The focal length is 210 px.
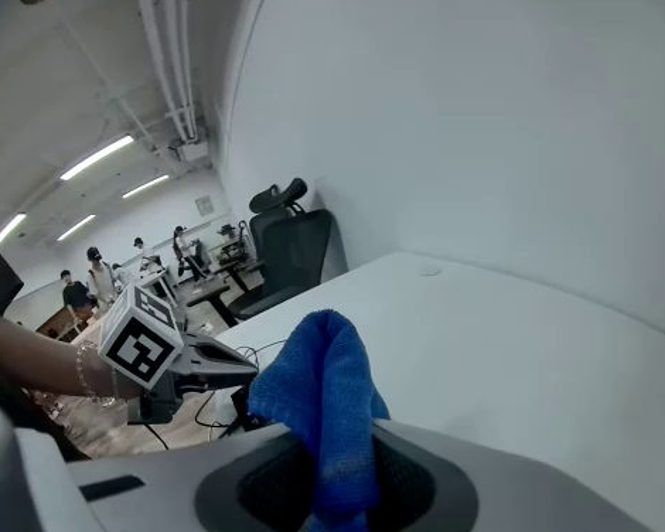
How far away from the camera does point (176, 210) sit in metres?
4.517

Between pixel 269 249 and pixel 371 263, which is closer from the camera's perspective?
pixel 371 263

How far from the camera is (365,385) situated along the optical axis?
8.9 centimetres

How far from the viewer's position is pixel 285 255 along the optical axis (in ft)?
3.945

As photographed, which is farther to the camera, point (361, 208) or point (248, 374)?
point (361, 208)

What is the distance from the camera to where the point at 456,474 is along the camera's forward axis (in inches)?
1.48

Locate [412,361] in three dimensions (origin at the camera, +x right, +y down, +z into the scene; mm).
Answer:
(108, 125, 256)

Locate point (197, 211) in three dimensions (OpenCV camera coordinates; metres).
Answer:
(-3.162, -1.384, 4.717)

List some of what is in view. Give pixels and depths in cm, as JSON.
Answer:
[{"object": "cloth", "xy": [320, 374], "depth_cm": 9.5}]

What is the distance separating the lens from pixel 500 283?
1.195 feet

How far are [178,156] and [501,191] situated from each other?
5.500 meters

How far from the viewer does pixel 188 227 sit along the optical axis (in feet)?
15.303

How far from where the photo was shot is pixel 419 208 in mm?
572

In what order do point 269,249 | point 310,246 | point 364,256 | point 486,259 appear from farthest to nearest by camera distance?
point 269,249
point 310,246
point 364,256
point 486,259

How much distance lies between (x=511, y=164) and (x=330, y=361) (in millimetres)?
471

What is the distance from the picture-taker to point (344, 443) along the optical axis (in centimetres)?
6.5

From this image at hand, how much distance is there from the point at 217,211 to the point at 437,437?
569.9 centimetres

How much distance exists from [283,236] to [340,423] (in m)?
1.190
